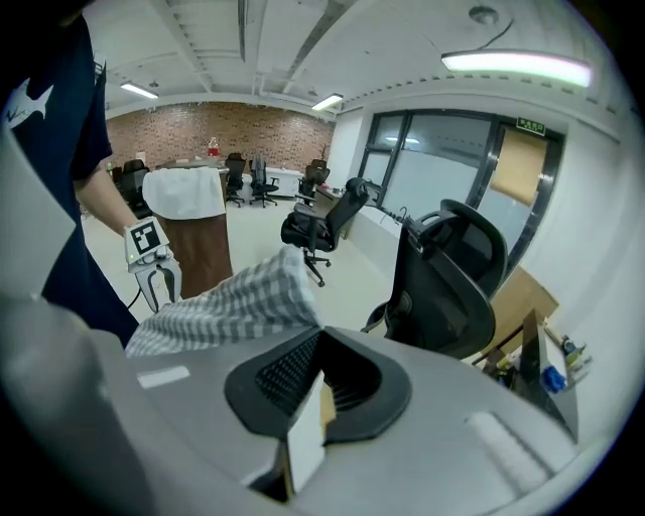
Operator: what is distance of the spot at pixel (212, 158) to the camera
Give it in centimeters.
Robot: 84.7cm.
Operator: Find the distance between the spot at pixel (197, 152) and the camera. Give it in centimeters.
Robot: 268.7cm.
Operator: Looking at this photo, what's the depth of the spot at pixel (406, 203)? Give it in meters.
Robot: 2.465m.
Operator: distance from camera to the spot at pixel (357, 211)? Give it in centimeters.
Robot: 131.0cm.
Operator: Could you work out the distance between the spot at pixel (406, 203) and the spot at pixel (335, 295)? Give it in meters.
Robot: 2.121m.
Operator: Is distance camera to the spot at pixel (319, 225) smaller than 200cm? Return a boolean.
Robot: True
